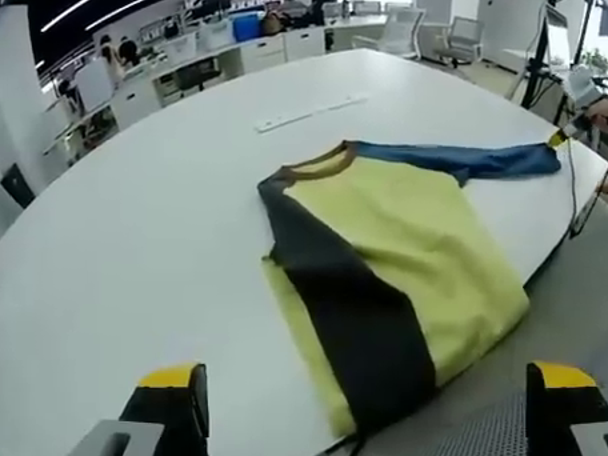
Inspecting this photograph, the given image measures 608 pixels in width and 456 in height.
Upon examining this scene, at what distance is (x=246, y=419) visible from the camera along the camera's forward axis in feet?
0.756

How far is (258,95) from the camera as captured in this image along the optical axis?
2.678 ft

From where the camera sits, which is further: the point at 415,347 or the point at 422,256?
the point at 422,256

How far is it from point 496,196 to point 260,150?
0.450 meters

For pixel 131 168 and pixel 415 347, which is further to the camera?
pixel 131 168

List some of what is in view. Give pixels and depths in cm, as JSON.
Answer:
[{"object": "white table", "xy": [126, 246], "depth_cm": 43.9}, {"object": "yellow garment", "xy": [392, 259], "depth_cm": 31.3}]

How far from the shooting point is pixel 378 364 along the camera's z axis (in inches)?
9.28

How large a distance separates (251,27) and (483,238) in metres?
2.574

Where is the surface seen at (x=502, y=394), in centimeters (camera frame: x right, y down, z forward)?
(19.0, 16.9, 19.4)

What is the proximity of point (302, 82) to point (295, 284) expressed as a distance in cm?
76.9

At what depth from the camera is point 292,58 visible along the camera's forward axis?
223.2 cm

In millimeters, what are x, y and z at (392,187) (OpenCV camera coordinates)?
(132, -63, 408)

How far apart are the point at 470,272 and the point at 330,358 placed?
182mm

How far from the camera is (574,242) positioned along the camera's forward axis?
0.931 feet

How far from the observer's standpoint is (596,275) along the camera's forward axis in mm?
235

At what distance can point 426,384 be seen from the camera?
0.219m

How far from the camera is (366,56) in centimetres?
105.7
